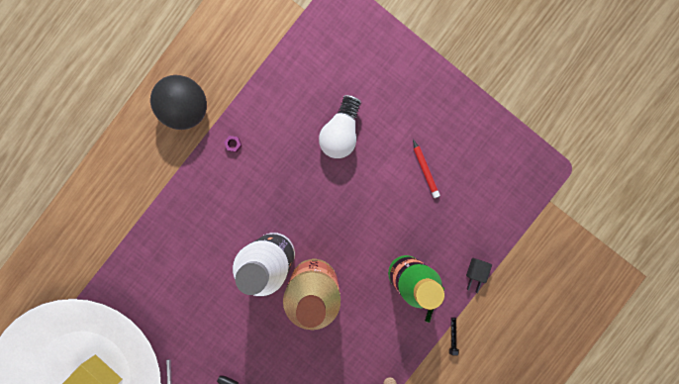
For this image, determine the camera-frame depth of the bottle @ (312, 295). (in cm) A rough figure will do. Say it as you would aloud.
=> forty-one centimetres
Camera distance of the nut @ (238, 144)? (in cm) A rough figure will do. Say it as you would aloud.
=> fifty-four centimetres
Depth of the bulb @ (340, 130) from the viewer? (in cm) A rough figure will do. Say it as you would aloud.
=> fifty centimetres
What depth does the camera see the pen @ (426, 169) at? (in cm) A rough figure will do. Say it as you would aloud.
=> fifty-five centimetres
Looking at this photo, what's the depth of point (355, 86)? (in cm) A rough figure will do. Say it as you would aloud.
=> fifty-five centimetres
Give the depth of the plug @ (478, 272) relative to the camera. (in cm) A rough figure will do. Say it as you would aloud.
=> fifty-four centimetres
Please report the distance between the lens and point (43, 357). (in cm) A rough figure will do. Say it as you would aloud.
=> fifty-three centimetres
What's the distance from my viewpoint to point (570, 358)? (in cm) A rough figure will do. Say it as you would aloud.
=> fifty-six centimetres
